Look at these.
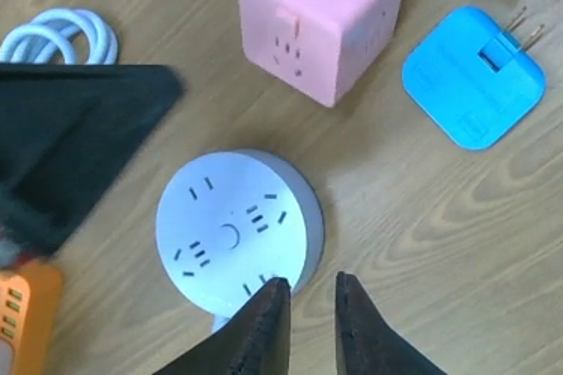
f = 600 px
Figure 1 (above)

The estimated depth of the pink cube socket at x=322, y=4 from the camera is 10.2 inches.
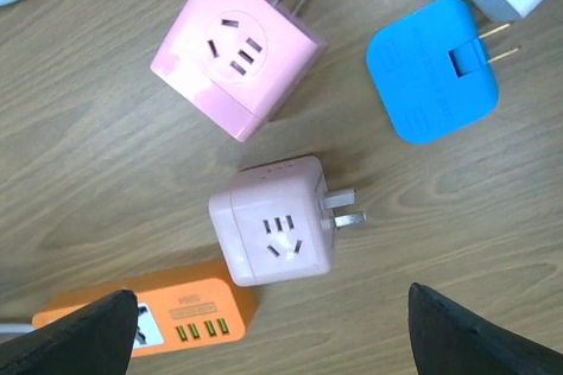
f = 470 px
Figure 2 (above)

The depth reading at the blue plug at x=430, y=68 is 9.5 inches.
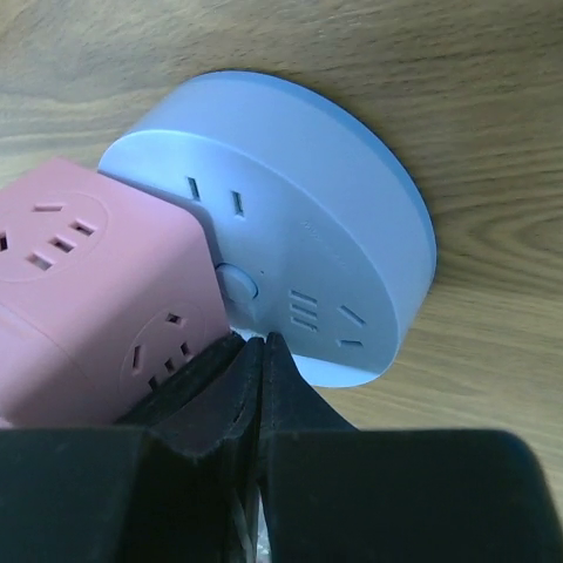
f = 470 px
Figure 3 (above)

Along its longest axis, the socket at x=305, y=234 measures 3.4 inches.
